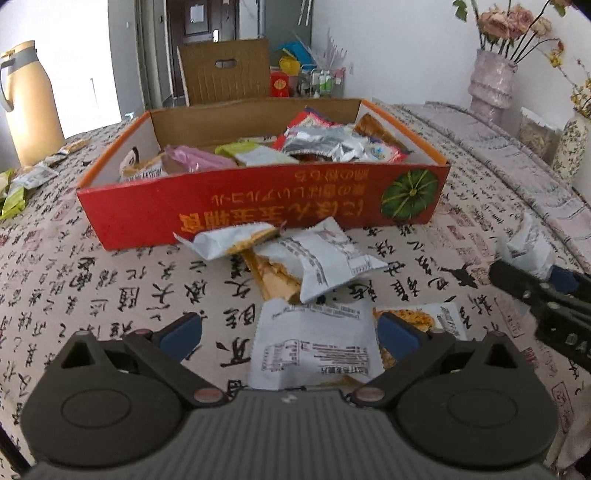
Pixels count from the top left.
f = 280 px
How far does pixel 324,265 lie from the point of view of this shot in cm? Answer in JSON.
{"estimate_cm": 15.4}
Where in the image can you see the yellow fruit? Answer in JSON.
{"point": null}
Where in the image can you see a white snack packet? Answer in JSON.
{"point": [314, 351]}
